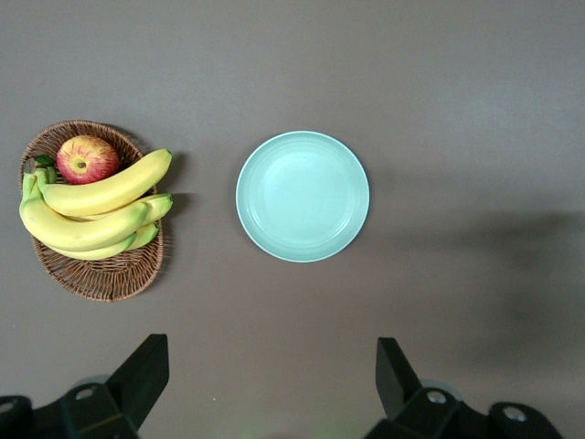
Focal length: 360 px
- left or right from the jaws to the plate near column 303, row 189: Right
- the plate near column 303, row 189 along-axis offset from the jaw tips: 394 mm
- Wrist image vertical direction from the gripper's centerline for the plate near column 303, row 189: Up
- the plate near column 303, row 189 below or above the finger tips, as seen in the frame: Above
